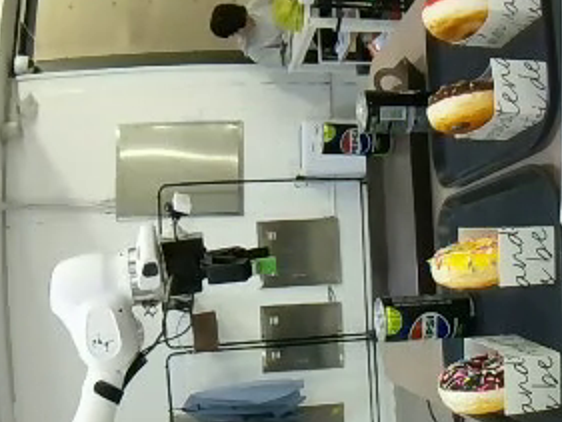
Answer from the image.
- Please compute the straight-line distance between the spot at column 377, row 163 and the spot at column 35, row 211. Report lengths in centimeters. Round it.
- Somewhere around 351 centimeters.
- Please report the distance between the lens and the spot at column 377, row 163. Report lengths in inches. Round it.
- The camera is 50 inches from the spot at column 377, row 163.
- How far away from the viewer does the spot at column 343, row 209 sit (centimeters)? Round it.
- Its depth is about 443 centimeters.
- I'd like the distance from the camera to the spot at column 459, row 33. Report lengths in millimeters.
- It's 667 millimeters away.
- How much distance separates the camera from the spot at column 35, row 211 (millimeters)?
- Maybe 4338 millimeters.
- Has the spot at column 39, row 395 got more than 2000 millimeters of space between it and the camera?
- yep
